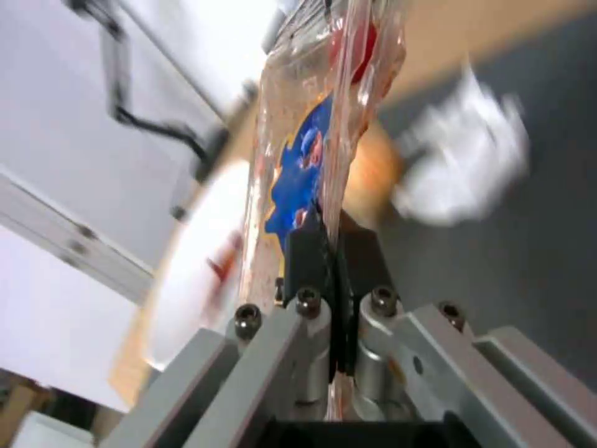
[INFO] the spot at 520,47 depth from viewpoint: 35.1cm.
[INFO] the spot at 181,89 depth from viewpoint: 96.3cm.
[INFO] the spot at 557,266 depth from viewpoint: 22.9cm.
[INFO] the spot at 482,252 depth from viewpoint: 27.3cm.
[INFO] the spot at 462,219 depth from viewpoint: 30.1cm.
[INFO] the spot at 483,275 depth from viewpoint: 26.4cm.
